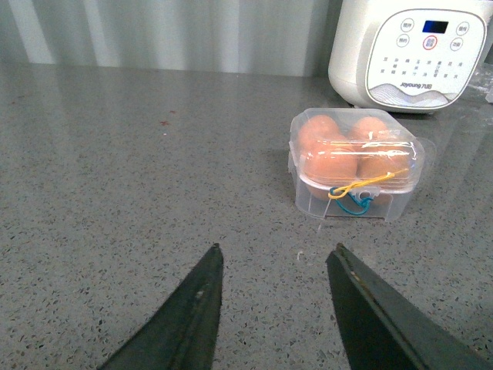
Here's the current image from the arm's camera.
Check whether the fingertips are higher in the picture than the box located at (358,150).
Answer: no
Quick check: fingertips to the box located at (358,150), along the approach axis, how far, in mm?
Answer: 146
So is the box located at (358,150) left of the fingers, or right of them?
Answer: right
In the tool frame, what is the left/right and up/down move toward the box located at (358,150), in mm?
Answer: right 80, then down 25
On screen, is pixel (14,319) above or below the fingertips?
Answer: below
